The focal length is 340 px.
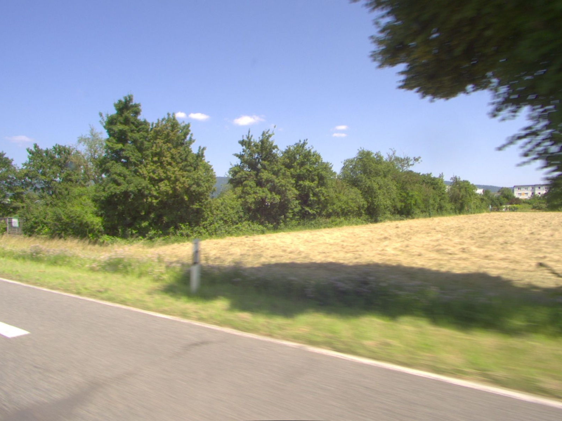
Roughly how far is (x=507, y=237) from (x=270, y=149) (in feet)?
77.5

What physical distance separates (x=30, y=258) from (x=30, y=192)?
33.0m

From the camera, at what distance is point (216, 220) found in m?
33.5

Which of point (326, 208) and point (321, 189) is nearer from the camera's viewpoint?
point (321, 189)

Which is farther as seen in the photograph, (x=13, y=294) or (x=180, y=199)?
(x=180, y=199)

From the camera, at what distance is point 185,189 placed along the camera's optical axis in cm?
2889

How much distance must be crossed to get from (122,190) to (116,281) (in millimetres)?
17198

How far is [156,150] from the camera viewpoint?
25.9m

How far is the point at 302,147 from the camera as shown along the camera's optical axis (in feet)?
141

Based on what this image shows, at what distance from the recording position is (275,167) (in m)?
37.5

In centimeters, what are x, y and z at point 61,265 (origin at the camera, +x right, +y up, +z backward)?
(-706, -172, -1115)

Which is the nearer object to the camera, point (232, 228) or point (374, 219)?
point (232, 228)

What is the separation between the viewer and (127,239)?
26082 mm

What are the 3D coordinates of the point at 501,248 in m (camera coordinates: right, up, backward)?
(14.61, -2.41, -22.63)

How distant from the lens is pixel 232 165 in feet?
124

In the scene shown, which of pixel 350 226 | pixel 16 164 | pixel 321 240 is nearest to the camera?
pixel 321 240

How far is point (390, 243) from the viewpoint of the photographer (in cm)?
2405

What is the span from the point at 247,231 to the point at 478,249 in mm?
21288

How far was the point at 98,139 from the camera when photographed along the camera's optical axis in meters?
29.4

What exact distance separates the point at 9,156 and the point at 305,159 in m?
32.6

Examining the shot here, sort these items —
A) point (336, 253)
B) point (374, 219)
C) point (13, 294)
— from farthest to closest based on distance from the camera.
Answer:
point (374, 219) → point (336, 253) → point (13, 294)

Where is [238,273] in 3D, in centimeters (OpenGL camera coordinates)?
(-99, -143, -805)

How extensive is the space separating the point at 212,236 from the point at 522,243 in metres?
25.2
